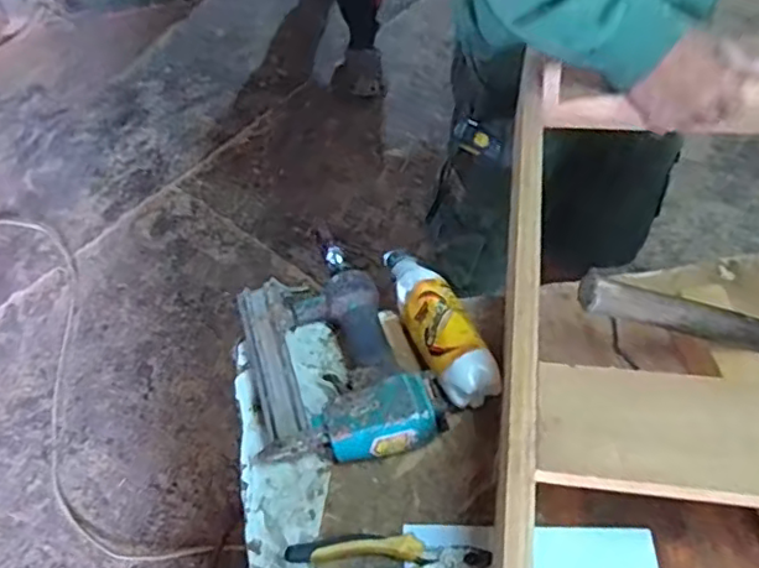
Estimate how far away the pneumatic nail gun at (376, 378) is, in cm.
68.2
